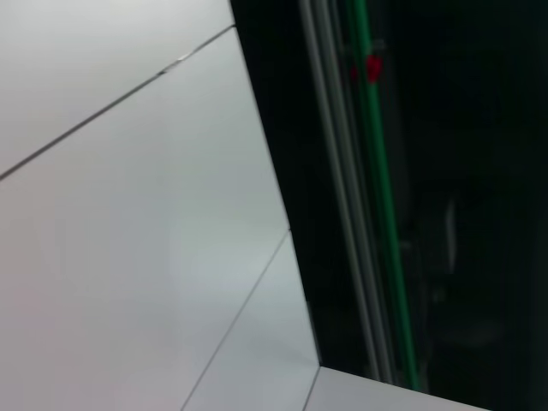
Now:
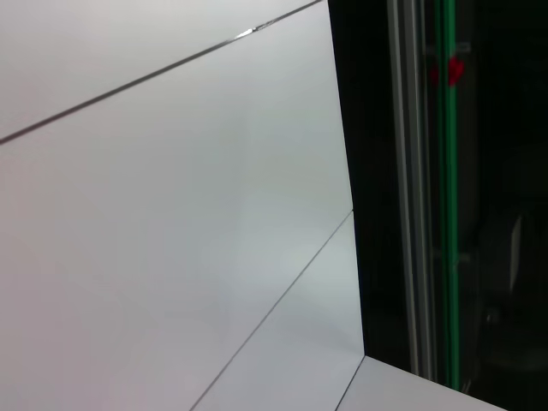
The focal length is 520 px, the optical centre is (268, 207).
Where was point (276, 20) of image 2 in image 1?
[185, 57]
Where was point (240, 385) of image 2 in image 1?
out of view
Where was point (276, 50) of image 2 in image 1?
[190, 87]
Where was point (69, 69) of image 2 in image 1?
out of view
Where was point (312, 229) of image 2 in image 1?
[250, 255]
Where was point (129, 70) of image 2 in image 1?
[32, 137]
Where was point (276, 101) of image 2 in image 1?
[197, 137]
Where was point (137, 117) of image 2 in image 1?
[47, 184]
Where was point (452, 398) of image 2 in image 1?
[406, 397]
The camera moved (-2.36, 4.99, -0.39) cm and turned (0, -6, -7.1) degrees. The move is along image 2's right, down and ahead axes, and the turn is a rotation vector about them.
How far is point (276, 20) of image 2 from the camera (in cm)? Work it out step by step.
In image 1: (185, 57)
Lens distortion: small
With the camera's turn undone = (185, 57) rotated by (0, 6, 7.1) degrees = (259, 53)
Disparity in y = 53 − 20 = 33 px
Pixels from centre = 53 − 207 = -154 px
Depth = (focal length × move down − pixels from centre × move ahead) ÷ disparity = (520 × 4.99 − (-154) × (-0.39)) ÷ 33 = (2594.8 − 60.06) ÷ 33 = 2534.74 ÷ 33 = 76.8 cm
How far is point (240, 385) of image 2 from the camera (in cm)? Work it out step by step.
In image 1: out of view, so can't triangulate
Depth by eye ≈ 79.7 cm
